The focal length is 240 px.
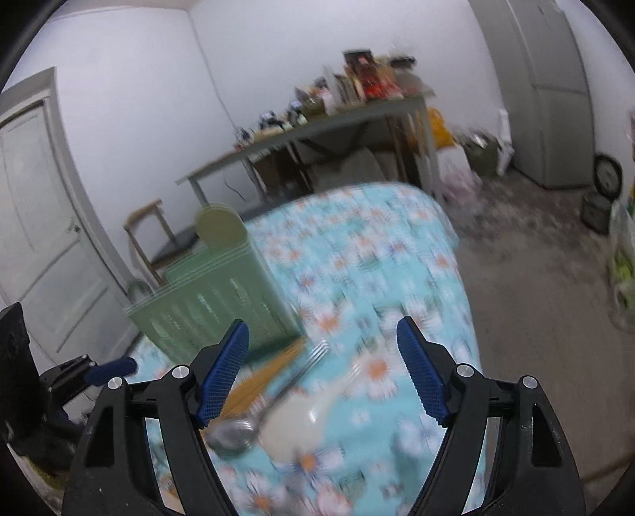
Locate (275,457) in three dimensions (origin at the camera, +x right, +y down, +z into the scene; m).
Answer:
(-0.049, 0.196, 0.181)

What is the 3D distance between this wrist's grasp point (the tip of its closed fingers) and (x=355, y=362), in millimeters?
147

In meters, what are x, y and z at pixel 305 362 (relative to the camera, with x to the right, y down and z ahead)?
(-0.022, 0.122, 0.273)

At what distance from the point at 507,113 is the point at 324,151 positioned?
5.215 ft

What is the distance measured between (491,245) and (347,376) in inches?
45.00

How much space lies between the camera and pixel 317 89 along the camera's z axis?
1.509 metres

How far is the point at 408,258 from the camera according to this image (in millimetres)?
351

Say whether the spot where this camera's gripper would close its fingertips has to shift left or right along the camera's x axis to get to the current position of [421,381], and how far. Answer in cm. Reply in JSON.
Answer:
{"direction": "right", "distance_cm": 3.6}

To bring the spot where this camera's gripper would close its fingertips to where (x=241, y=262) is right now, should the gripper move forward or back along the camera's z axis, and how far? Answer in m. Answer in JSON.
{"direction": "forward", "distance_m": 0.088}

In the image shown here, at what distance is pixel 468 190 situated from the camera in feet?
4.206

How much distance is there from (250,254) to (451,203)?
155.2 centimetres

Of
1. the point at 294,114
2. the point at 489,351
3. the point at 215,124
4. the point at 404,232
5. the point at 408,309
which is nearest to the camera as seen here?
the point at 408,309

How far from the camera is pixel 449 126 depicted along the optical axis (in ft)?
5.366

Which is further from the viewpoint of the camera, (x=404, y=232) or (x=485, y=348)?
(x=485, y=348)

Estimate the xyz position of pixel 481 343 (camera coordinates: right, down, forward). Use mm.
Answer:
(537, 283, 676)

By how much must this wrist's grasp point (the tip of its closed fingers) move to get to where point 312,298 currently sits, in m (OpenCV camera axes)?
(-0.018, 0.020, 0.236)

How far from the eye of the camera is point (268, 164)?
1676 millimetres

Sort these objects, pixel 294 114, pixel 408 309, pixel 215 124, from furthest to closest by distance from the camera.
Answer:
pixel 215 124, pixel 294 114, pixel 408 309

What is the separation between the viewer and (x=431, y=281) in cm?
30.0

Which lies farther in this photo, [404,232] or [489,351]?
[489,351]

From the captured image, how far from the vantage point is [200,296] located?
221 millimetres

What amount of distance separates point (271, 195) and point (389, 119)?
101.3cm

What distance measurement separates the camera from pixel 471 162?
143.2cm

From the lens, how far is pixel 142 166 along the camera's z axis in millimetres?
1242

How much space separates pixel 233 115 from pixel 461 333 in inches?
103.53

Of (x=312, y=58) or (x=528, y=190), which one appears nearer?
(x=528, y=190)

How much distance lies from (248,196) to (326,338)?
2.090 m
